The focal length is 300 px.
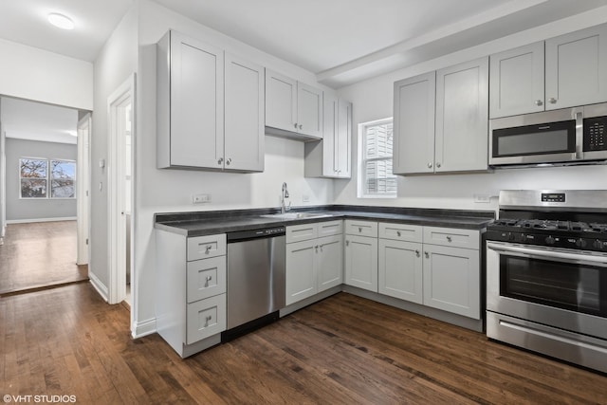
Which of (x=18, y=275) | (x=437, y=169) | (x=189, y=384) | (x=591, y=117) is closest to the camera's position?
(x=189, y=384)

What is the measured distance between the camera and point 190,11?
2695mm

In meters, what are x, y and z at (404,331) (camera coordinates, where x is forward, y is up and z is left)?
(2.61, -1.12, -0.88)

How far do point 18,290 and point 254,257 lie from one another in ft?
10.0

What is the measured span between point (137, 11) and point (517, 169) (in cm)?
364

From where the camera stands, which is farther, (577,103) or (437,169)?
(437,169)

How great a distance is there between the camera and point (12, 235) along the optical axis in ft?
23.8

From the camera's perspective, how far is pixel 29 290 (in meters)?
3.51

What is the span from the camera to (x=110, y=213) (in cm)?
309

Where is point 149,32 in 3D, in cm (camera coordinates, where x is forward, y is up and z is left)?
(253, 143, 130)

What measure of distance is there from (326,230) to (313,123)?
51.5 inches

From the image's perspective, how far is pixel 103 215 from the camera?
3.35m

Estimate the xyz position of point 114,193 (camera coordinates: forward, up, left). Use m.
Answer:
(3.07, 0.10, 1.94)

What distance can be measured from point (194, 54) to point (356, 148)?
2409 mm

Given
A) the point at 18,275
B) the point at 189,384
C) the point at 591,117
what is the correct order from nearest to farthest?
1. the point at 189,384
2. the point at 591,117
3. the point at 18,275

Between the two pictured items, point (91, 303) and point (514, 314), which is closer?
point (514, 314)

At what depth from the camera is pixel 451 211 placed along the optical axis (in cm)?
326

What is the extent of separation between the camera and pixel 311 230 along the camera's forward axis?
3.12 m

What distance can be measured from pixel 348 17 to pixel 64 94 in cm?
339

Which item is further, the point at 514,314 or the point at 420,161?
the point at 420,161

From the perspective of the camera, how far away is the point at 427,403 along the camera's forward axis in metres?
1.71

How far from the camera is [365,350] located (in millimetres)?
2287

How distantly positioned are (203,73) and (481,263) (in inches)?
113
